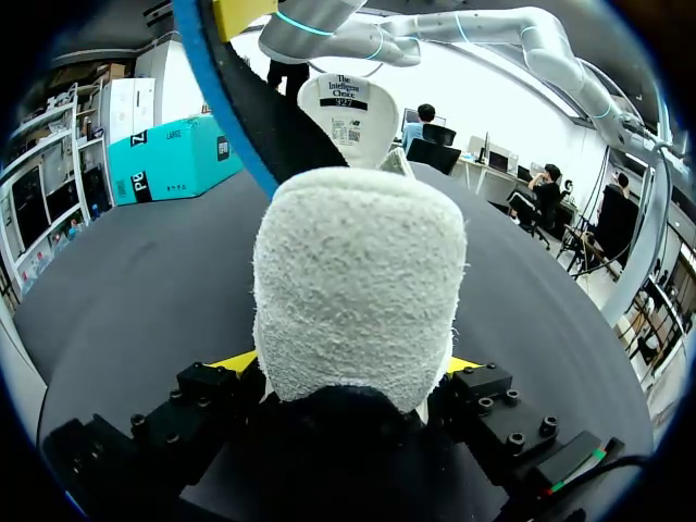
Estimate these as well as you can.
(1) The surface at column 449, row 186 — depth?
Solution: Somewhere near 595 mm.
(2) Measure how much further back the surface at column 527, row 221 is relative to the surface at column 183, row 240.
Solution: 2270 mm.
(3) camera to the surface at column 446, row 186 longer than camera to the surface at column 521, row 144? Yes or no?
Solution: No.
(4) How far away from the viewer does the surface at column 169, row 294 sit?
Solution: Depth: 156 mm.
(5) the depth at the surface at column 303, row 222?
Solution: About 50 mm.
